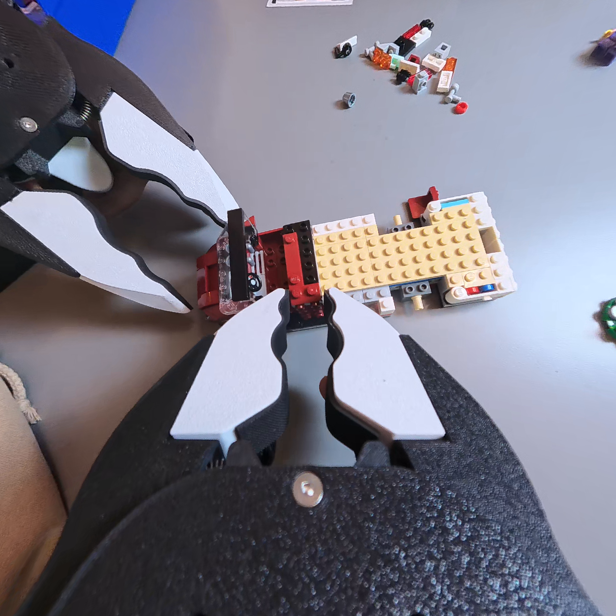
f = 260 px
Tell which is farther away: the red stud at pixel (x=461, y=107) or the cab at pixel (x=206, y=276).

The red stud.

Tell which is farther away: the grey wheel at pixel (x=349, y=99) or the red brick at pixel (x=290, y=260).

The grey wheel.

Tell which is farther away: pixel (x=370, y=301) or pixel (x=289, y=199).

Pixel (x=289, y=199).

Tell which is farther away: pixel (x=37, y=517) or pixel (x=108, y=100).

Pixel (x=37, y=517).

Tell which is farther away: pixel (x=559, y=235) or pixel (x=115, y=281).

Pixel (x=559, y=235).

